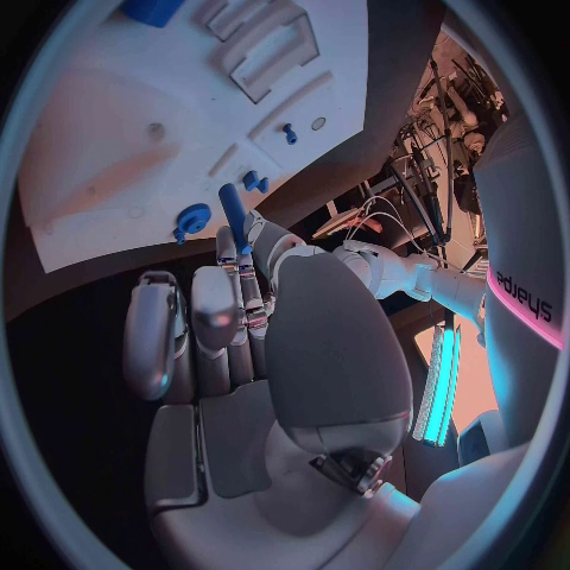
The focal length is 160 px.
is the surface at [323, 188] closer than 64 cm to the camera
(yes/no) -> Yes.
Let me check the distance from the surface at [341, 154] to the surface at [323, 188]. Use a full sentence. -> As the crow flies, the surface at [341, 154] to the surface at [323, 188] is 16 cm.
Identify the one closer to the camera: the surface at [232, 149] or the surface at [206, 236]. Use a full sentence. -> Comparing the surface at [232, 149] and the surface at [206, 236], the smaller distance from the camera belongs to the surface at [232, 149].
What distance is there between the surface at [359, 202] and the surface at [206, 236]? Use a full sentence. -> distance from the surface at [359, 202] to the surface at [206, 236] is roughly 147 cm
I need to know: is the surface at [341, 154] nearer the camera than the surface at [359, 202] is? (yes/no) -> Yes.
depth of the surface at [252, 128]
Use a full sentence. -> The depth of the surface at [252, 128] is 15 cm.
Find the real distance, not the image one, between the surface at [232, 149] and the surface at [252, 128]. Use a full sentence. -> The distance of the surface at [232, 149] from the surface at [252, 128] is about 3 cm.
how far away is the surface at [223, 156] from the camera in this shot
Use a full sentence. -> The estimated depth of the surface at [223, 156] from the camera is 17 cm.
